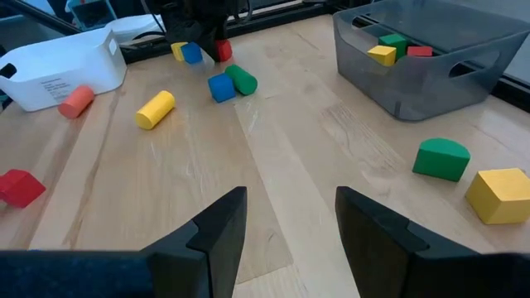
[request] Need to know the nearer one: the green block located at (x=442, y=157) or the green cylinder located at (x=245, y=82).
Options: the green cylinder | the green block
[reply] the green block
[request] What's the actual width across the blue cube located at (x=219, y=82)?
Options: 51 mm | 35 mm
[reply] 35 mm
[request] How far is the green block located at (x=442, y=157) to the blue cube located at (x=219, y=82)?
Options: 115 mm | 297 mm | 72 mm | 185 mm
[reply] 297 mm
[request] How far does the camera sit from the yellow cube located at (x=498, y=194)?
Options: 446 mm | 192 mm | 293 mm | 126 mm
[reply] 192 mm
